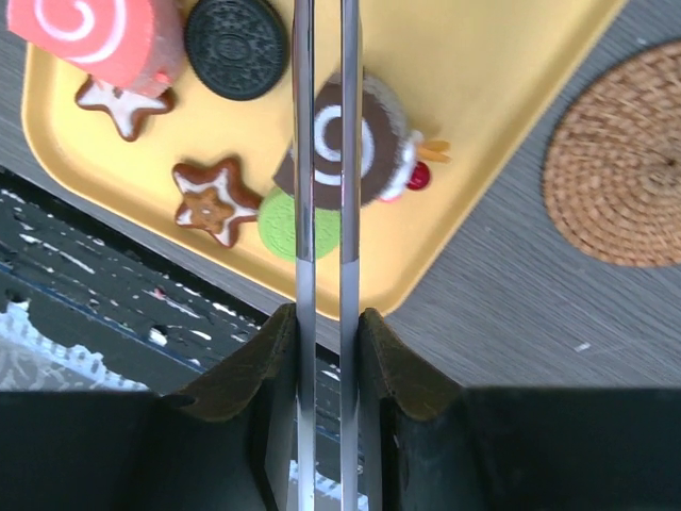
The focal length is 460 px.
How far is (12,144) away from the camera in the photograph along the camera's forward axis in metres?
0.256

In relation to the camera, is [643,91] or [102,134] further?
[102,134]

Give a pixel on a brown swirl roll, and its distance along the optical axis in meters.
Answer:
(383,141), 0.190 meters

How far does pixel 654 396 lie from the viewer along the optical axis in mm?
34

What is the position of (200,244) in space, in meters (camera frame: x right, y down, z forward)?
(-0.079, -0.006, 0.258)

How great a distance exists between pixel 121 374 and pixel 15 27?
0.239 meters

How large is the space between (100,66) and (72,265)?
160mm

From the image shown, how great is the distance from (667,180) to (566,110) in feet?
0.190

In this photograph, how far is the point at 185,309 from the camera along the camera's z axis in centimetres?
30.1

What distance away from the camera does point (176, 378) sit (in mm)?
329

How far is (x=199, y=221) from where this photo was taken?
0.240 meters

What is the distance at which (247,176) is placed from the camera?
0.794 feet

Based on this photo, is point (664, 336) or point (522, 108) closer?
point (522, 108)

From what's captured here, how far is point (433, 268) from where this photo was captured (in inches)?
10.17

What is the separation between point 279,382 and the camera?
99 millimetres

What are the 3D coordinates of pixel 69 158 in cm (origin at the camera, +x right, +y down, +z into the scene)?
(-14.8, -5.3, 24.9)

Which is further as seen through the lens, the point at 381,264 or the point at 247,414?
the point at 381,264

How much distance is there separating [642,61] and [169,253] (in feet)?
0.847
